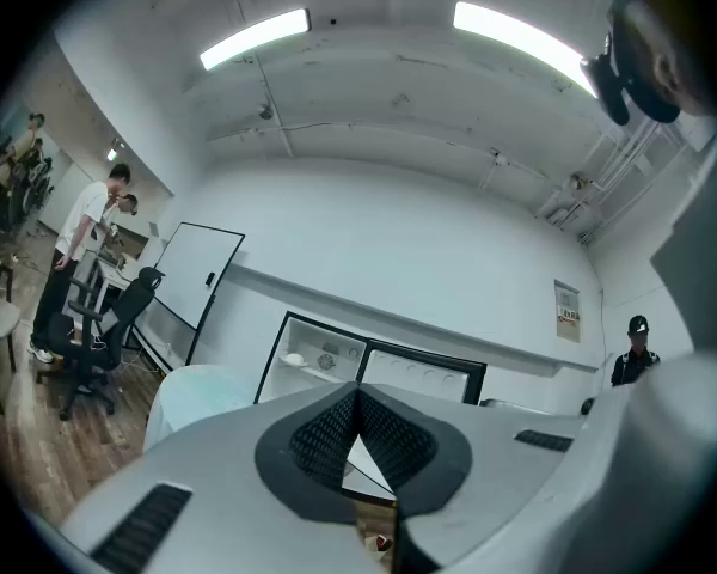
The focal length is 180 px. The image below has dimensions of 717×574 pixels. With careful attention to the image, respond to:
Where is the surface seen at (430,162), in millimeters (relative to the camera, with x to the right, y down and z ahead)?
(772, -1350, 1647)

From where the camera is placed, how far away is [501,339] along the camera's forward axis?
3.763ft

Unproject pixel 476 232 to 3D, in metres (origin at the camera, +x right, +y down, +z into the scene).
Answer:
(1.104, -0.517, 1.488)

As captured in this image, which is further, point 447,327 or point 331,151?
point 331,151

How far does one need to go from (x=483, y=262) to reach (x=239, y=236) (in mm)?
2168

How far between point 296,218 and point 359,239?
0.668m

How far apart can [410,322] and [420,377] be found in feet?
2.764

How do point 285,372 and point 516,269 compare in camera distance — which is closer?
point 285,372

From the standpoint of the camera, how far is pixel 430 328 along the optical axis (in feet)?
4.246

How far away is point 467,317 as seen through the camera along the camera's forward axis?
48.29 inches

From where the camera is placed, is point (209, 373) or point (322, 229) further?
point (322, 229)

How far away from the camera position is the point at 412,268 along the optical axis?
1.389 meters

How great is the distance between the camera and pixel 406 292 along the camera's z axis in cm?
132.3

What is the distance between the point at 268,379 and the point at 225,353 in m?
1.030

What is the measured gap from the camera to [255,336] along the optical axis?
4.607 ft

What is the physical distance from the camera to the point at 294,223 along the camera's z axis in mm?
1622

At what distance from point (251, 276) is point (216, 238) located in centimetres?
51.2

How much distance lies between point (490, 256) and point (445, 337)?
2.783ft

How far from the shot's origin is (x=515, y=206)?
5.267 ft

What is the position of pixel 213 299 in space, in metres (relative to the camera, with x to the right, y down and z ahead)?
(-1.204, 0.099, 1.265)

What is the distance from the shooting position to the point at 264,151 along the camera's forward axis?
2005 millimetres

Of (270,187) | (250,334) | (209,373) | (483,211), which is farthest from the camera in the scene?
(270,187)

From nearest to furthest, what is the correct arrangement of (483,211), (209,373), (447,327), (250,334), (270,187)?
(209,373), (447,327), (250,334), (483,211), (270,187)
